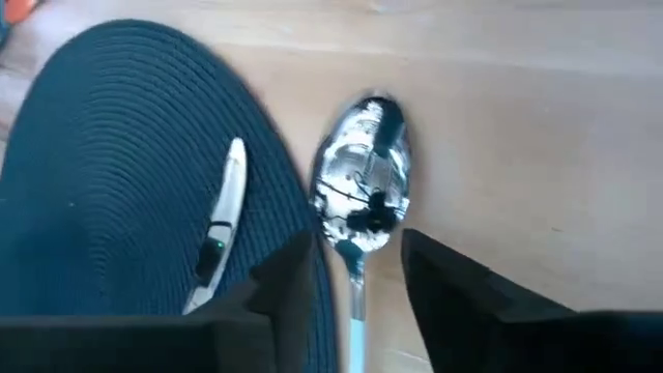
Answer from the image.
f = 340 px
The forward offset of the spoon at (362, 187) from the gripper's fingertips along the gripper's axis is 1.7 centimetres.
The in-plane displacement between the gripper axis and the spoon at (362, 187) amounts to 0.1 centimetres right and 1.4 centimetres up.
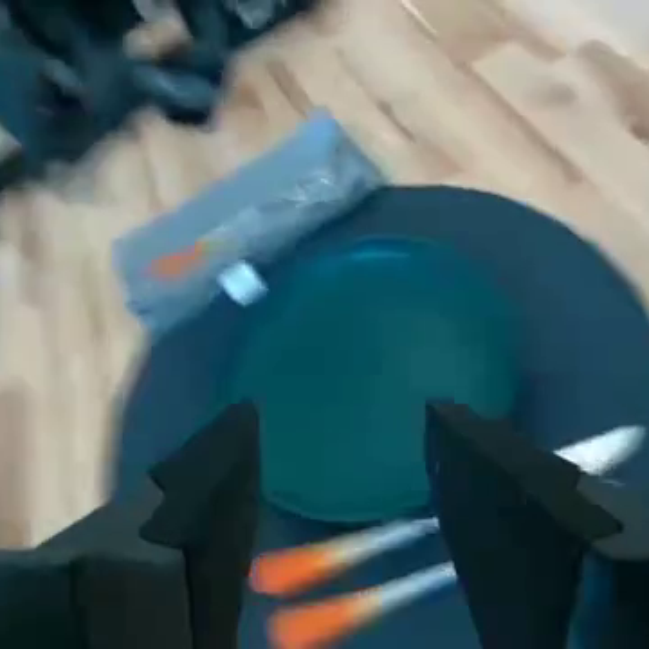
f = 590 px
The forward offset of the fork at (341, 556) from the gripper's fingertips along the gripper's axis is 18.0 centimetres.
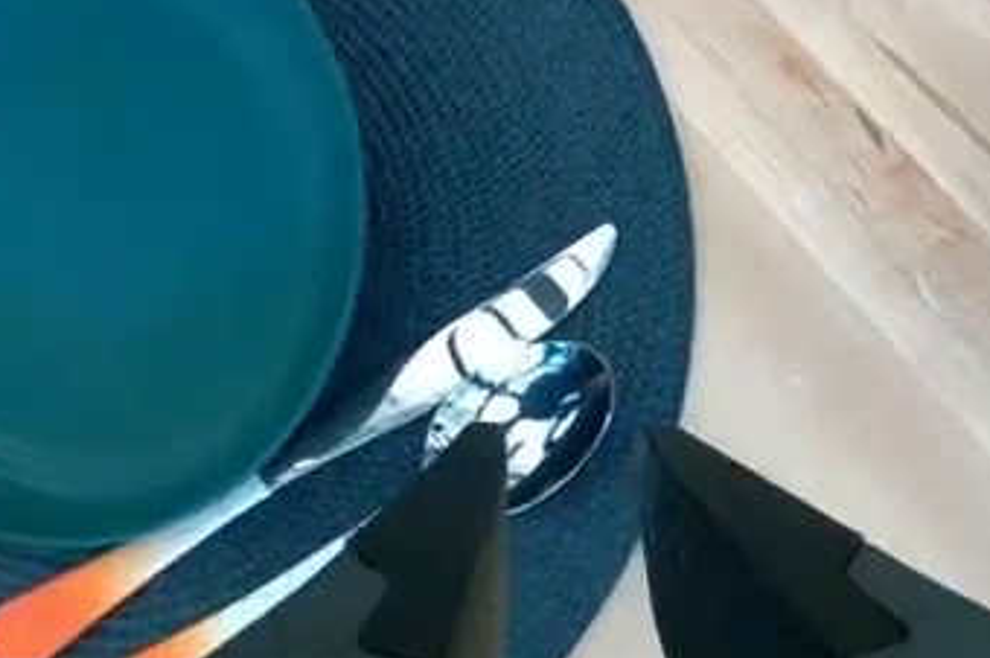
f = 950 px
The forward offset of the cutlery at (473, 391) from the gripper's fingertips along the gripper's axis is 15.4 centimetres.
